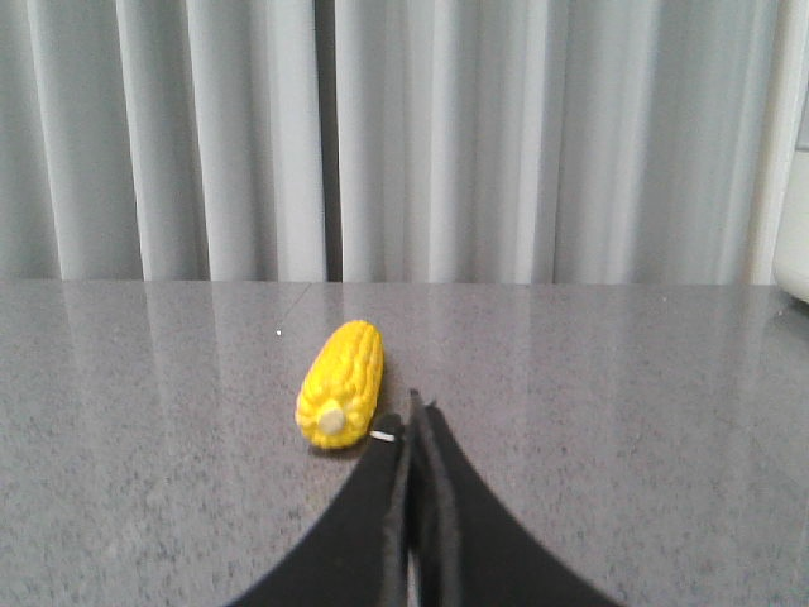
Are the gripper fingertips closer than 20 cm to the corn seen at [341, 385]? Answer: Nope.
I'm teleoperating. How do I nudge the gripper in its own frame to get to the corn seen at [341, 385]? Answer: 3.9 cm left, 11.0 cm down and 22.5 cm forward.
